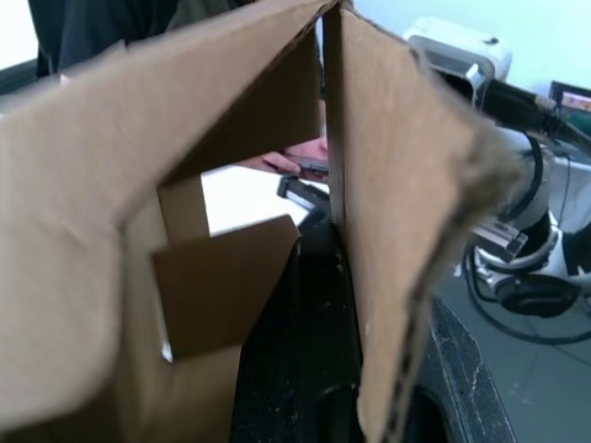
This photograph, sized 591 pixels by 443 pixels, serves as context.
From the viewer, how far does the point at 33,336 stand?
77 mm

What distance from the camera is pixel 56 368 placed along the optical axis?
7.5 cm

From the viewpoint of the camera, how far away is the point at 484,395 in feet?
0.225

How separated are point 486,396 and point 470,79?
0.163 m

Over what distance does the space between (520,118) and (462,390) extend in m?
0.180

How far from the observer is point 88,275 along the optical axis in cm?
7.9

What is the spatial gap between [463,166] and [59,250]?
6.5 cm

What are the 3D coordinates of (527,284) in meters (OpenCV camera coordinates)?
(0.191, 0.052, 0.400)

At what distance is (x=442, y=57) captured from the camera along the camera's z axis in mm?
205

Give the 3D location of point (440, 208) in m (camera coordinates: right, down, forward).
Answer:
(0.018, -0.002, 0.062)

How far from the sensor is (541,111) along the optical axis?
21.4 centimetres

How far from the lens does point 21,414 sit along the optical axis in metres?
0.072

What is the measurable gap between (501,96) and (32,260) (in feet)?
0.631

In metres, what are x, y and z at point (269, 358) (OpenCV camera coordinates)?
(-0.004, 0.020, 0.072)

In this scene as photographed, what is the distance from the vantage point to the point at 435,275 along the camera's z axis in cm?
6.7

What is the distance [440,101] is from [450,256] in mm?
21

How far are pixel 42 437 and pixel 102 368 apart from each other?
2.5cm

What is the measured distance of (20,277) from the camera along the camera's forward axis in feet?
0.267
